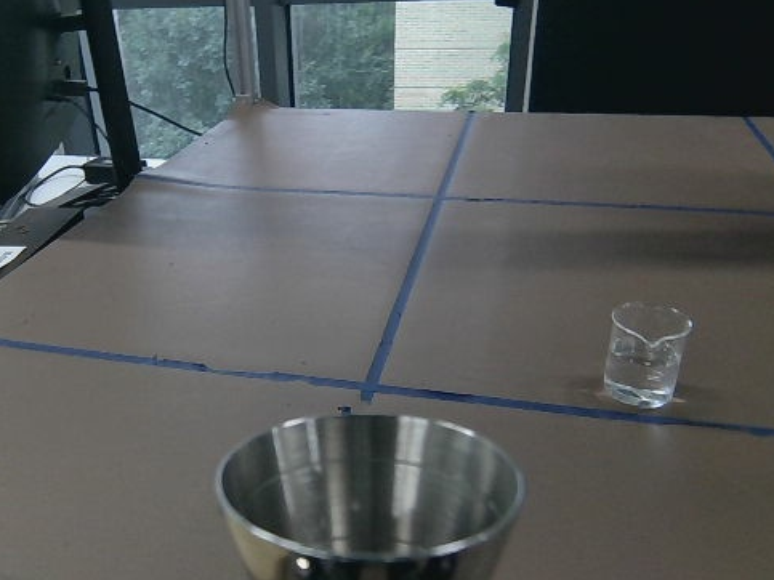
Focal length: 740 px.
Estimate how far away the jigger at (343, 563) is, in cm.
19.8
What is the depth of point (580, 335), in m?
0.598
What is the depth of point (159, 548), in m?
0.424
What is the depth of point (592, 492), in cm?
44.5
